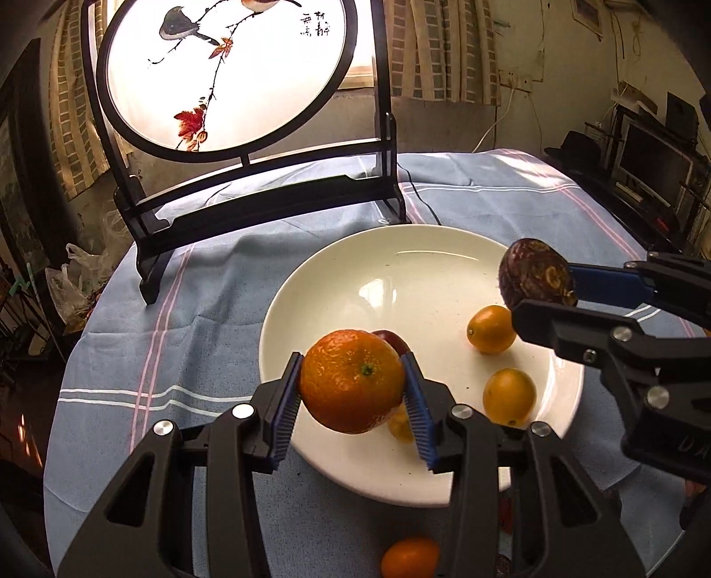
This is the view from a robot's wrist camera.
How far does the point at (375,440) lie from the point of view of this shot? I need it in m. 0.158 m
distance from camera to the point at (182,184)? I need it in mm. 269 mm
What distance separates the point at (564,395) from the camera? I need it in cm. 13.9 cm
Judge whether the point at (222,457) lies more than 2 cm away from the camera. yes
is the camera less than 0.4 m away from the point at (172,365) yes
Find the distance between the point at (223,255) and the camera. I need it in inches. 12.6 in
